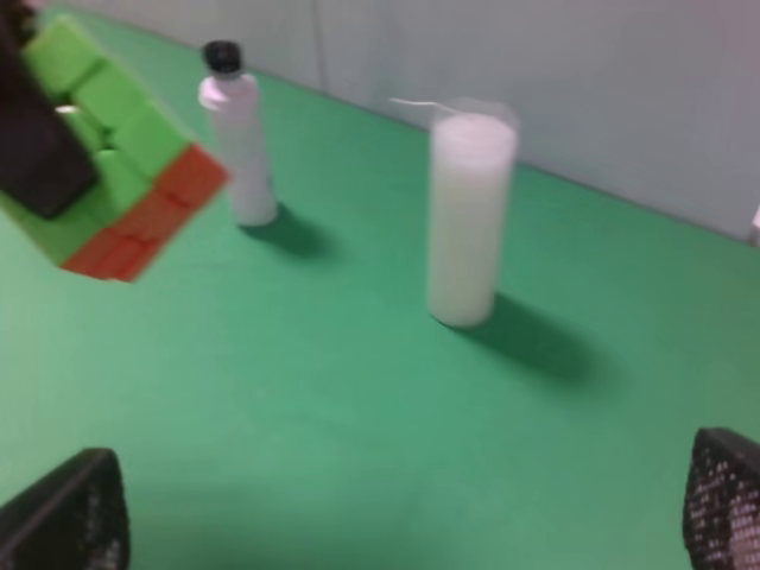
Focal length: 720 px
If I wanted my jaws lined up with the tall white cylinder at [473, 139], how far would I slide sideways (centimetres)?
5.5cm right, more or less.

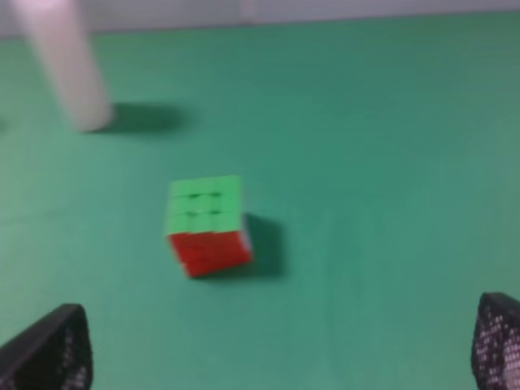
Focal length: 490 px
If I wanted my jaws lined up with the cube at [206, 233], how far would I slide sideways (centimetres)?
3.7cm left, more or less.

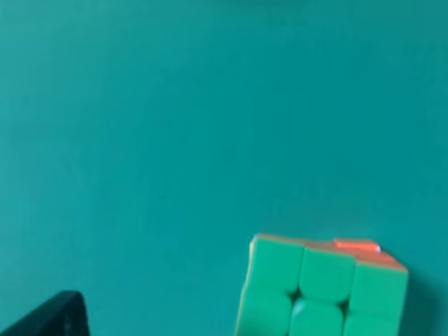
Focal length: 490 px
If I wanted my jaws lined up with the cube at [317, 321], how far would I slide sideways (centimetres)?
1.9cm right, more or less.

